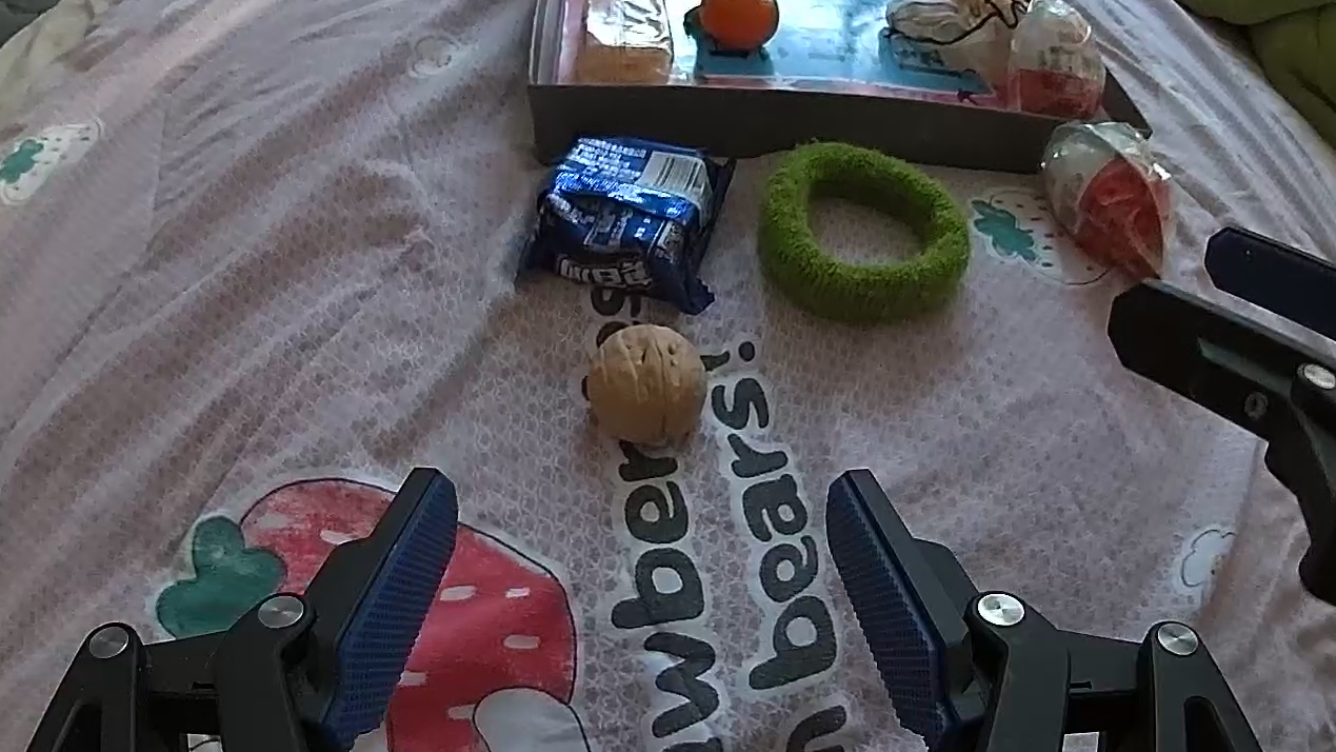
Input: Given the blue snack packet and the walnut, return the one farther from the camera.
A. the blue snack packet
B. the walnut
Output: A
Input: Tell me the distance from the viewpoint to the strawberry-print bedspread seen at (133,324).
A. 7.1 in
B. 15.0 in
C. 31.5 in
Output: A
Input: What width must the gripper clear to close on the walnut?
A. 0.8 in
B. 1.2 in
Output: B
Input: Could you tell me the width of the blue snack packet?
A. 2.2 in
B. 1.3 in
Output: A
